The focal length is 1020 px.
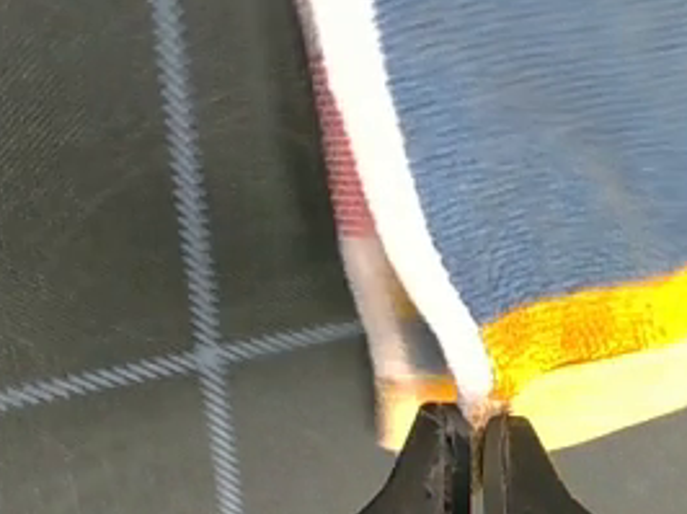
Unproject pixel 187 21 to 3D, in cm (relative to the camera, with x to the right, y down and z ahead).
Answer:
(-2.0, -3.1, 13.9)

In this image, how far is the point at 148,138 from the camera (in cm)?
14.3

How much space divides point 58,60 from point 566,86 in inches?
2.80

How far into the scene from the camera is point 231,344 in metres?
0.158

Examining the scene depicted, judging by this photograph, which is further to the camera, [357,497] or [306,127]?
[357,497]

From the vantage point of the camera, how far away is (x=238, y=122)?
14.6 centimetres

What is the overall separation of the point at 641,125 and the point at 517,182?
2.4 centimetres

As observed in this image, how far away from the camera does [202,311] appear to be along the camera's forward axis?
6.10 inches

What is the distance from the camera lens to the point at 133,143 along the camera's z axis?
143mm

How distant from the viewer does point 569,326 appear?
0.524ft

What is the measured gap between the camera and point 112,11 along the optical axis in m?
0.136

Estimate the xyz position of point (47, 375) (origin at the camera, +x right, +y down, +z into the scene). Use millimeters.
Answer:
(-41, 17, 151)

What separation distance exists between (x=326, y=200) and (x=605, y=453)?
0.080 meters

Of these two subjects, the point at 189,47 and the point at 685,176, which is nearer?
the point at 189,47

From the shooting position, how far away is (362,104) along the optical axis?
14.1 cm

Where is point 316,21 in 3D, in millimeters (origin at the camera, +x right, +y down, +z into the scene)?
(-3, -31, 138)

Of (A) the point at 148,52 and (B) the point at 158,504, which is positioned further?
(B) the point at 158,504

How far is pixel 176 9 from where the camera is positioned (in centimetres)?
13.8

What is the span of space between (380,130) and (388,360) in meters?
0.038

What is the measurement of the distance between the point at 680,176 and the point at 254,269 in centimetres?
7.1

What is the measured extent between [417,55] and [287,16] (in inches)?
0.72
